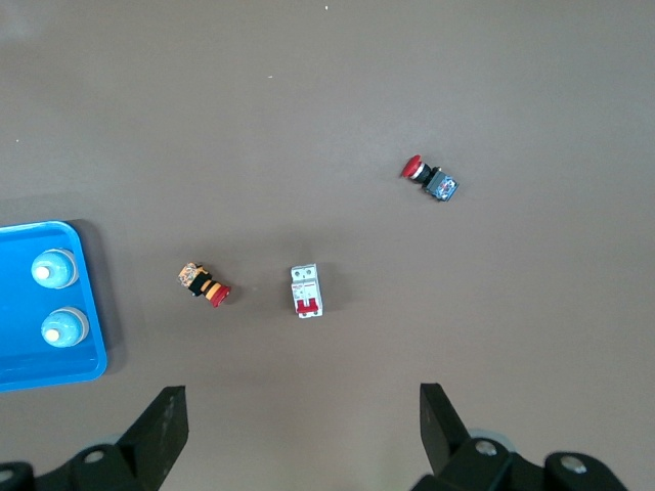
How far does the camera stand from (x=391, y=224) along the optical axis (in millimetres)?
622

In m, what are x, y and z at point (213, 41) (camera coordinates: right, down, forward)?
(-0.172, -0.305, 0.582)

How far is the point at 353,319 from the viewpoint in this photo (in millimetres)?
648

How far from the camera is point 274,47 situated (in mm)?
582

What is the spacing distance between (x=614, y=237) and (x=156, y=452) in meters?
0.71

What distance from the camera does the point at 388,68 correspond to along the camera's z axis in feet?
1.92

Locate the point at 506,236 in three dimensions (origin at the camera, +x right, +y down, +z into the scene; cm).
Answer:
(27.8, -1.6, 62.2)

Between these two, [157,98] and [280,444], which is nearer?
[157,98]

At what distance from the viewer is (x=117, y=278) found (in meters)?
0.64

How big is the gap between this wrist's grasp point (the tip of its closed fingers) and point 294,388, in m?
0.54

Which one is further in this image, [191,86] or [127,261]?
[127,261]

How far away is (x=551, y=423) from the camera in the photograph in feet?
2.21

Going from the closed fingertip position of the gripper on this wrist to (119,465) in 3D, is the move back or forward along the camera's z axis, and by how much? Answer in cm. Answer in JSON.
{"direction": "back", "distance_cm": 6.4}

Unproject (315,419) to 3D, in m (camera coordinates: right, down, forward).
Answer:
(-0.024, 0.297, 0.678)

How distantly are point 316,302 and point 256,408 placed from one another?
246mm

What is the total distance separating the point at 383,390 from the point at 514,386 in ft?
0.72

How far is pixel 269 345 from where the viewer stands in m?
0.66

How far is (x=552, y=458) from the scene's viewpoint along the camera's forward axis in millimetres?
99

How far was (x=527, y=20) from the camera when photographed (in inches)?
22.44

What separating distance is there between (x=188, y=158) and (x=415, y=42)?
381 millimetres

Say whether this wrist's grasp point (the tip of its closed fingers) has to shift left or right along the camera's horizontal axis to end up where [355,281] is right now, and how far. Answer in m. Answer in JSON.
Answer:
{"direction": "right", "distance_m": 0.052}

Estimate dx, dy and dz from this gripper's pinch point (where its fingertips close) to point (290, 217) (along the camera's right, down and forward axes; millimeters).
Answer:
(-51, -106, 459)

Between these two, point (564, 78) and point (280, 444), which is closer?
point (564, 78)

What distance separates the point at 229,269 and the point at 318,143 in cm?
24.4

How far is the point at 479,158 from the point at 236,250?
1.324ft
